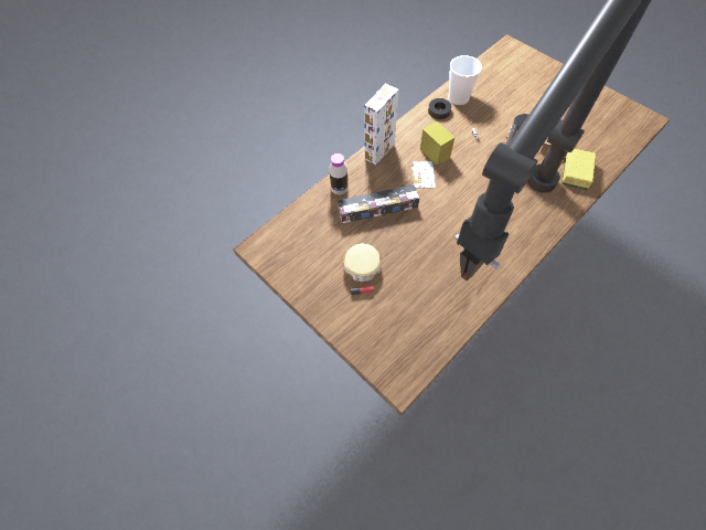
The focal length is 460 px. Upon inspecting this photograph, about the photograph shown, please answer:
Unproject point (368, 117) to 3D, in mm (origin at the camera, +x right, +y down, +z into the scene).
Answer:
(37, -345, 1074)

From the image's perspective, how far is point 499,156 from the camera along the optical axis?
64.7 cm

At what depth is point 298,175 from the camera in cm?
224.5

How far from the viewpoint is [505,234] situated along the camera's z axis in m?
0.758

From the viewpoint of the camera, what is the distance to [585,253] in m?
1.994

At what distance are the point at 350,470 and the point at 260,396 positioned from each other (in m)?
0.424

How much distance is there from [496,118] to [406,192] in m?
0.388

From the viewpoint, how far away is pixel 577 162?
3.755 feet

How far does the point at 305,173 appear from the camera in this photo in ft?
7.372

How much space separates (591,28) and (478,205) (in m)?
0.290

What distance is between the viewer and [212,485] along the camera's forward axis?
159.0 cm

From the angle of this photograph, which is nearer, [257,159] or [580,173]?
[580,173]

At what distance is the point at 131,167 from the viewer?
229.5 centimetres

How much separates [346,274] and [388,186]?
27.3 cm

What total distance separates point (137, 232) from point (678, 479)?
2.339 meters

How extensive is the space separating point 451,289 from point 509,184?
1.328ft

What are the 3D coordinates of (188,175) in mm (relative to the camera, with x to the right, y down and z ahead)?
(-813, -443, 2262)

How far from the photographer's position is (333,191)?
1154 millimetres

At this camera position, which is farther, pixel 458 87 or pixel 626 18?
pixel 458 87

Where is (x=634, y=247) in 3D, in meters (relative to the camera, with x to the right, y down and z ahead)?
(1.228, -0.075, 2.001)

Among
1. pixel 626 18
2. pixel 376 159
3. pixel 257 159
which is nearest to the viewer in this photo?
pixel 626 18

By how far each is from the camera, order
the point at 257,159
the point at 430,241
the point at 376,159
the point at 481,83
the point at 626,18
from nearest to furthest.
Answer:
the point at 626,18 → the point at 430,241 → the point at 376,159 → the point at 481,83 → the point at 257,159
